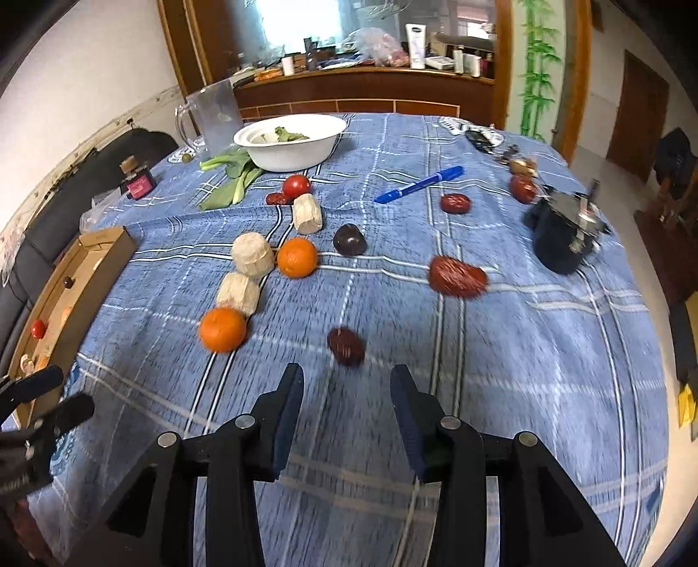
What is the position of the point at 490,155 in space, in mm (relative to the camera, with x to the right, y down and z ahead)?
(216, -215, 312)

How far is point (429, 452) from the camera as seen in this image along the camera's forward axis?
0.066 meters

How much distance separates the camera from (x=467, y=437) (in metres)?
0.066

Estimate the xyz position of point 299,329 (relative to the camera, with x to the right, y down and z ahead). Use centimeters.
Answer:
(-3.2, 2.0, 18.3)

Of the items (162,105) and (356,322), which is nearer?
(356,322)

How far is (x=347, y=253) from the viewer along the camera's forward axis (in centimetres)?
21.3

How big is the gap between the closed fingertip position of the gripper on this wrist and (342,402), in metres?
0.031

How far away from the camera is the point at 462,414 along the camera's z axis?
135 millimetres

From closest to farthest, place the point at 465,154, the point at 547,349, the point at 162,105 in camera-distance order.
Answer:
the point at 547,349 < the point at 465,154 < the point at 162,105

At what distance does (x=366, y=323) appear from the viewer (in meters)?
0.180

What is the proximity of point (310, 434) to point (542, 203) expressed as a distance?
0.277 metres

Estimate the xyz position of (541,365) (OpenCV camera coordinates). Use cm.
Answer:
(13.0, 4.3, 13.9)

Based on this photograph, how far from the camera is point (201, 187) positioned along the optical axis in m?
0.335

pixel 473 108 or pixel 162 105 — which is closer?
pixel 473 108

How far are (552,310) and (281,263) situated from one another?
21.4cm

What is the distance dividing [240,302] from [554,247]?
251 millimetres

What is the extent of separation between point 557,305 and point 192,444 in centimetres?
23.8

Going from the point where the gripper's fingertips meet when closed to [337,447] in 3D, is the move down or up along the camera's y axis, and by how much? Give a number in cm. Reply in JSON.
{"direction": "down", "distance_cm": 4.5}

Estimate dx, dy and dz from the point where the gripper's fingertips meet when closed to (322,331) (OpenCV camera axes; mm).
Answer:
(-17, -16, 51)

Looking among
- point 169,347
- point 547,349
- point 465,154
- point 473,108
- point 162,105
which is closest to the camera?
point 547,349

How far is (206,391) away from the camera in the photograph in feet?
0.525

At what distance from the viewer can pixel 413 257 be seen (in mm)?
209

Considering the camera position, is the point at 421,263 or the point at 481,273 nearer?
the point at 481,273

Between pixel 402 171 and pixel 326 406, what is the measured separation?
27.3 cm

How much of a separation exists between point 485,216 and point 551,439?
0.206 meters

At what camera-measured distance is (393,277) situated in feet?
0.656

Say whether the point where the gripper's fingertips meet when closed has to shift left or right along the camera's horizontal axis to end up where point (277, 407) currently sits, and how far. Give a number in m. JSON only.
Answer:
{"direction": "left", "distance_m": 0.024}
